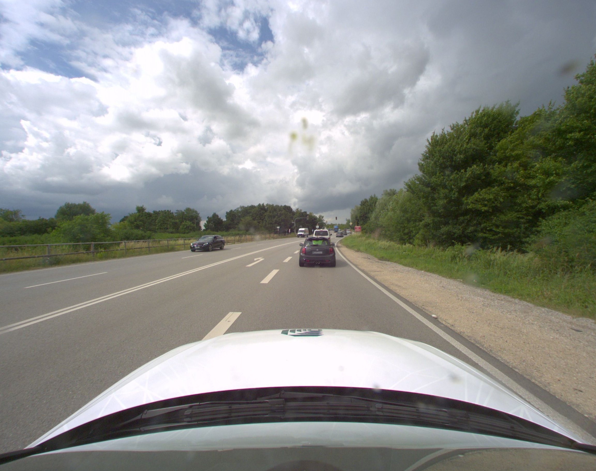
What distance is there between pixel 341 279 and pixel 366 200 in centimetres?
6391

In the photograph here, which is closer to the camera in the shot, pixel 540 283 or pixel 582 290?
pixel 582 290

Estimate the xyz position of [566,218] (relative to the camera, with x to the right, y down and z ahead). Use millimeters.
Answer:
(10920, -664, 10161)

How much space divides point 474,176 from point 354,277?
1176 centimetres

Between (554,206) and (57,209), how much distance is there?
265 ft

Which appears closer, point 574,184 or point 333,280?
point 333,280

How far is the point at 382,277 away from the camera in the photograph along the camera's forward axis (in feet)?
30.0

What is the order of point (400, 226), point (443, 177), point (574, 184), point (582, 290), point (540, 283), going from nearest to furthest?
point (582, 290) < point (540, 283) < point (574, 184) < point (443, 177) < point (400, 226)

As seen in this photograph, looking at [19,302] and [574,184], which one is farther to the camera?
[574,184]

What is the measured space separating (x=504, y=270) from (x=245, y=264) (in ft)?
34.3

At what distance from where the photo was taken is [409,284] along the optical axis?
310 inches

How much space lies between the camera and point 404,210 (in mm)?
27289

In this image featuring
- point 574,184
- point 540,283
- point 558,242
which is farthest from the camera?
point 574,184

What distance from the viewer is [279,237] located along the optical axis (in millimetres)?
66208

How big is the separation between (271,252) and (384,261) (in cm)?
905

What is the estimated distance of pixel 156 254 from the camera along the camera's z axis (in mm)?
19633

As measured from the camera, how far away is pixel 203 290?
22.8 ft

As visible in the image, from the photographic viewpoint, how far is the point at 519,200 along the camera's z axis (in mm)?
13758

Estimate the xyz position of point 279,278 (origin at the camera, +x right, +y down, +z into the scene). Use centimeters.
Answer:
(-64, 149, 871)

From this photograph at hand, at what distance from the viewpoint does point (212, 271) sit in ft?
34.2

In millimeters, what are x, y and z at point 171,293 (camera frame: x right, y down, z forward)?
(-3331, 1511, 6627)

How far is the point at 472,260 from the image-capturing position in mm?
10864

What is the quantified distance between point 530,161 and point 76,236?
30872mm
